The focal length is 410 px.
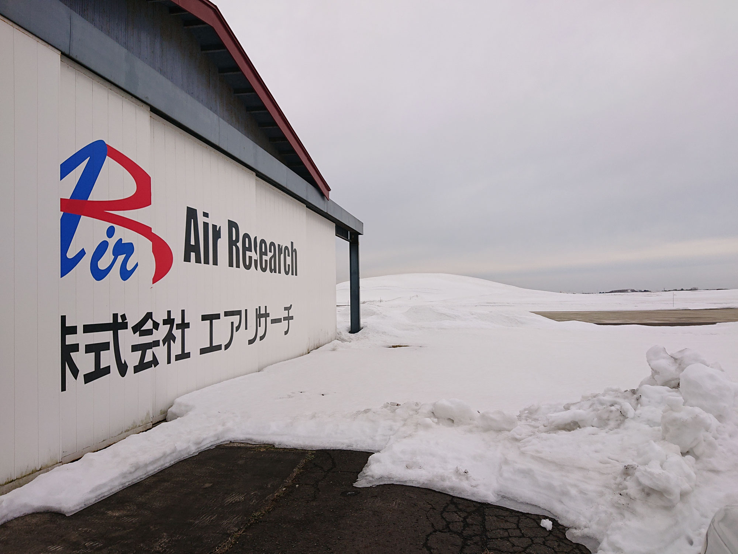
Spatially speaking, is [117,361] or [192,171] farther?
[192,171]

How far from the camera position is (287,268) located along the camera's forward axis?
9.30 metres

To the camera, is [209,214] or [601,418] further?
[209,214]

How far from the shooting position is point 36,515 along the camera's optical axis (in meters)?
2.89

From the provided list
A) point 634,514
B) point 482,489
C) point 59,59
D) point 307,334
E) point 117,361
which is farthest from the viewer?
point 307,334

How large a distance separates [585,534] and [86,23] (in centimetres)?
595

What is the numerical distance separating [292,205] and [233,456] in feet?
22.3

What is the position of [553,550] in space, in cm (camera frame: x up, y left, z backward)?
(-164, -111, -245)

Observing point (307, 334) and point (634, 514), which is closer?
point (634, 514)

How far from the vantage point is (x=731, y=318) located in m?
20.2

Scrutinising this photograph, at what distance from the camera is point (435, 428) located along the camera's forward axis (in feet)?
13.8

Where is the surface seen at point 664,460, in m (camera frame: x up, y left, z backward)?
(-1.28, -2.05, -2.84)

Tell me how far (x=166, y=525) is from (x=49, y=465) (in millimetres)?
1574

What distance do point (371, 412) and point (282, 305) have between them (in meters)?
4.67

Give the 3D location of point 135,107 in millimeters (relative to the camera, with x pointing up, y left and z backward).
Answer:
(1958, 2699, -4719)

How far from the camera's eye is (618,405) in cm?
404

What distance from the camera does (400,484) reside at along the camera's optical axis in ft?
10.8

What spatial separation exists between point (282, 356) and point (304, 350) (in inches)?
54.5

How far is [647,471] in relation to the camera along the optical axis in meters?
2.68

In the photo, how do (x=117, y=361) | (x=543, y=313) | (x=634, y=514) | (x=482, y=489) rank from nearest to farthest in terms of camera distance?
(x=634, y=514), (x=482, y=489), (x=117, y=361), (x=543, y=313)

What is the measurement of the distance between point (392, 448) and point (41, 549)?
2.58 metres

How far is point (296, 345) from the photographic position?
31.8ft

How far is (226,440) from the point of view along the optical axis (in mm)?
4332
